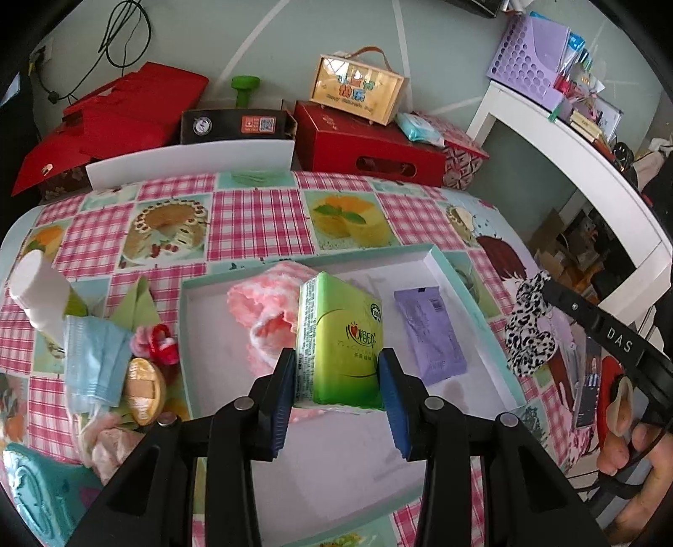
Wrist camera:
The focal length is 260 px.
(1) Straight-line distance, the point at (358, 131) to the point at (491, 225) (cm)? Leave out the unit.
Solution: 32.7
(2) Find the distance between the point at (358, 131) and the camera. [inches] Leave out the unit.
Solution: 18.0
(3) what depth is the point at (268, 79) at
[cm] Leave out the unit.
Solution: 47.7
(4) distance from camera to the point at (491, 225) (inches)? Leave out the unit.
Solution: 16.9
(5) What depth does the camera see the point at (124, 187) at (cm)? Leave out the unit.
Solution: 27.5
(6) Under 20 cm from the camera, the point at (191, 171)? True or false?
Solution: false
